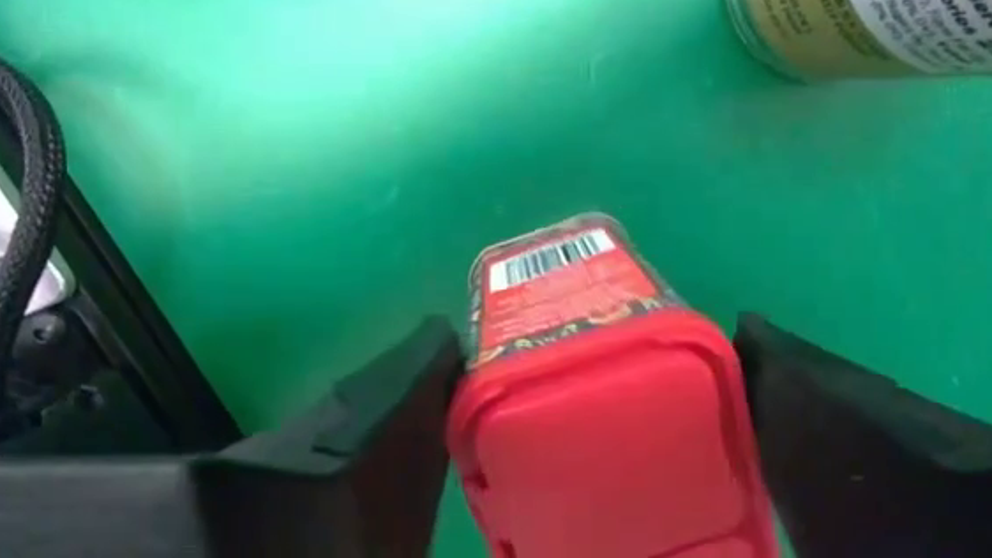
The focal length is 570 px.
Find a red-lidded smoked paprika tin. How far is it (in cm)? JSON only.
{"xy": [602, 449], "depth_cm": 8.6}
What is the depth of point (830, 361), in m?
0.083
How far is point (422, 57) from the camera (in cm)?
15.8
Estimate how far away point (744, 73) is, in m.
0.162
